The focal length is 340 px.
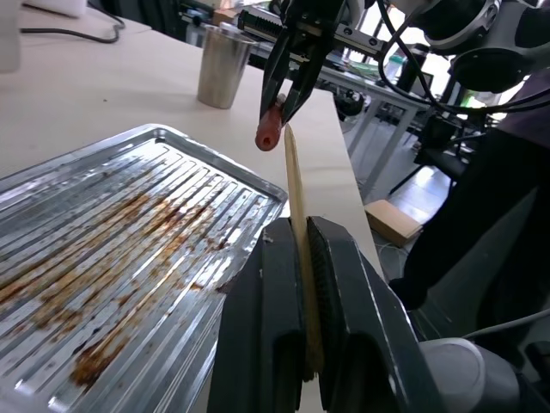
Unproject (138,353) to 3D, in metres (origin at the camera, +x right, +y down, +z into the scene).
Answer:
(-0.058, 0.064, 0.147)

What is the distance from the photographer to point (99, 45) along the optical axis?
1.766ft

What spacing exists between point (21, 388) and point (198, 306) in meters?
0.077

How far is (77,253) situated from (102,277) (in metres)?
0.021

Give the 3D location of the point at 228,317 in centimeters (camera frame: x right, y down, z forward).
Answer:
(-0.8, 2.0, 6.3)

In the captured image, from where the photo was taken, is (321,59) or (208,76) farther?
(208,76)

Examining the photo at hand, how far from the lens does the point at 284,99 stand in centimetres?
26.4

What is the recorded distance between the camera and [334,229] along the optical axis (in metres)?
0.083

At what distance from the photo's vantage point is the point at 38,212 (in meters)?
0.189

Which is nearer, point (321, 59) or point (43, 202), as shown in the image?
point (43, 202)

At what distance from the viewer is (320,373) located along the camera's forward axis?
0.219 feet

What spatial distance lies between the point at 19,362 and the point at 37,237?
71 mm

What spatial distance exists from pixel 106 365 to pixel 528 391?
40.0 cm

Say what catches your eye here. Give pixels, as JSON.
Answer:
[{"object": "wooden skewer", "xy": [294, 198]}]

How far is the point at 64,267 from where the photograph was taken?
170 millimetres

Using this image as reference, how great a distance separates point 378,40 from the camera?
0.244 meters

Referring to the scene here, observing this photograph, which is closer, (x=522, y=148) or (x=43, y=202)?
(x=43, y=202)

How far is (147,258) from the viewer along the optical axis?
0.632 feet
